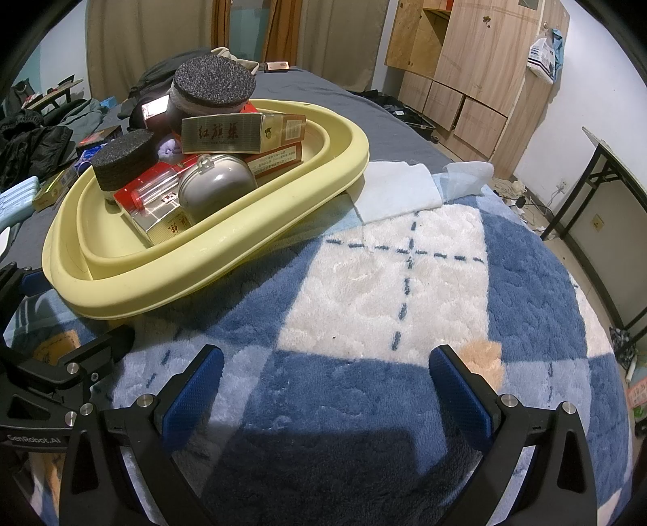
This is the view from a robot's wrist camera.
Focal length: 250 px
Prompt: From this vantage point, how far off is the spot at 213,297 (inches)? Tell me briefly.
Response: Approximately 5 in.

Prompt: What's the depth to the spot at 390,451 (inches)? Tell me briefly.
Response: Maybe 3 in.

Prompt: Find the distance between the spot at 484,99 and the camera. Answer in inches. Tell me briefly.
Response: About 42 in from the camera.

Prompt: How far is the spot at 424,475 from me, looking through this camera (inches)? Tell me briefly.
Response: I'd say 3 in.

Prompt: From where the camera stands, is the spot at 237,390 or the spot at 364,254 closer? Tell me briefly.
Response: The spot at 237,390 is the nearer one.

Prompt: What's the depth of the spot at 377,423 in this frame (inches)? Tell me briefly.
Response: Roughly 4 in from the viewpoint.

